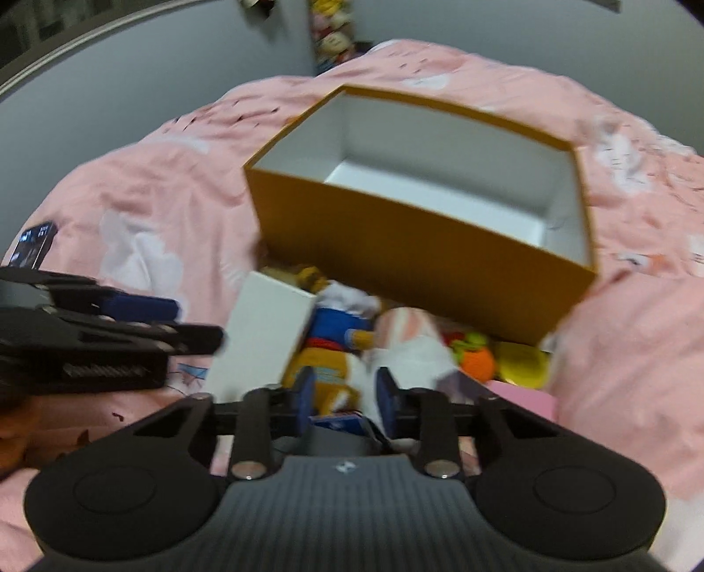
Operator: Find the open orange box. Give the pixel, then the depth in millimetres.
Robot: 423,247, 240 mm
